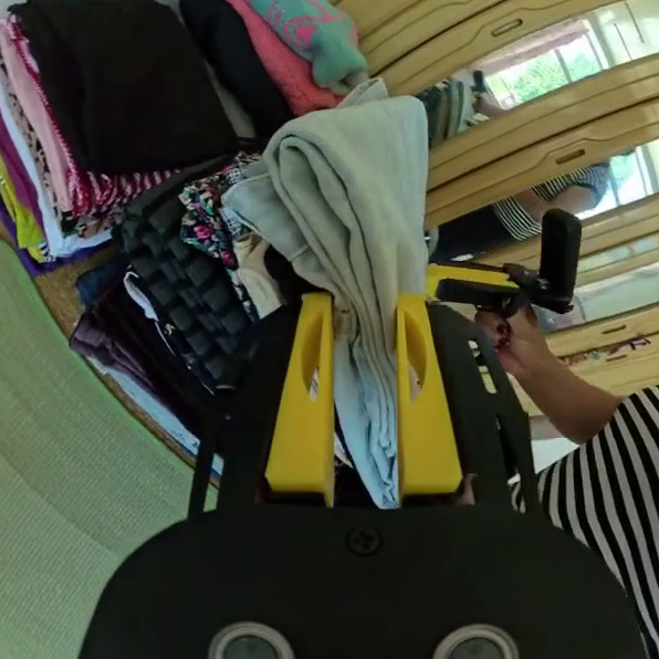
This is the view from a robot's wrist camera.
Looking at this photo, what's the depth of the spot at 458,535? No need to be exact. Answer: Looks like 0.05 meters.
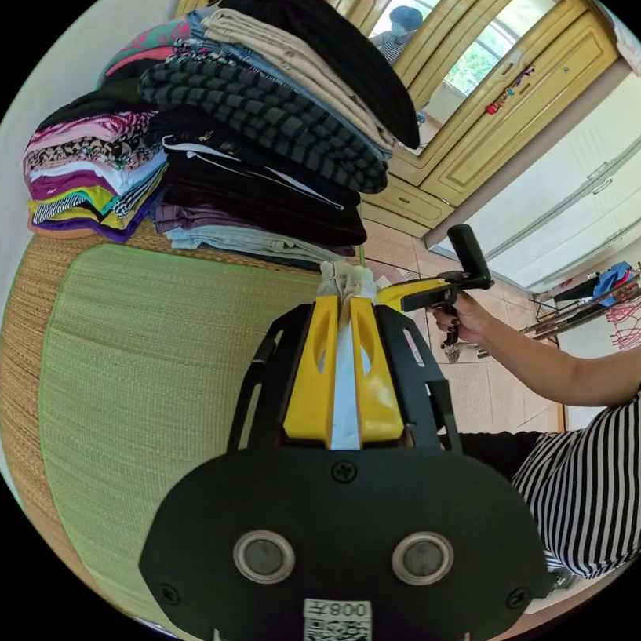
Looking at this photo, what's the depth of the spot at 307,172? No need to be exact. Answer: Looks like 0.31 meters.
